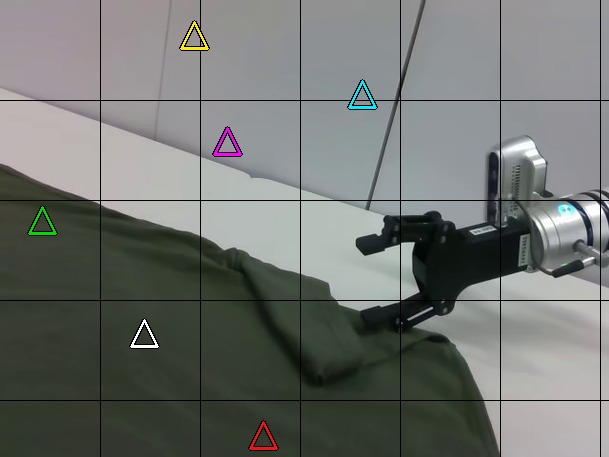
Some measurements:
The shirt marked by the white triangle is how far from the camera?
Roughly 42.3 cm.

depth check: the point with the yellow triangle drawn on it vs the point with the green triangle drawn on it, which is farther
The point with the yellow triangle drawn on it.

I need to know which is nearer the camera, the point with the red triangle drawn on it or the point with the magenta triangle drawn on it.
The point with the red triangle drawn on it.

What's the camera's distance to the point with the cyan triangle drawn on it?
Roughly 76.8 cm.

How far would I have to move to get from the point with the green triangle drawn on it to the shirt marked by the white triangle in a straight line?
Roughly 21.6 cm.

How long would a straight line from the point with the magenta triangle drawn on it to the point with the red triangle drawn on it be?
Roughly 59.2 cm.

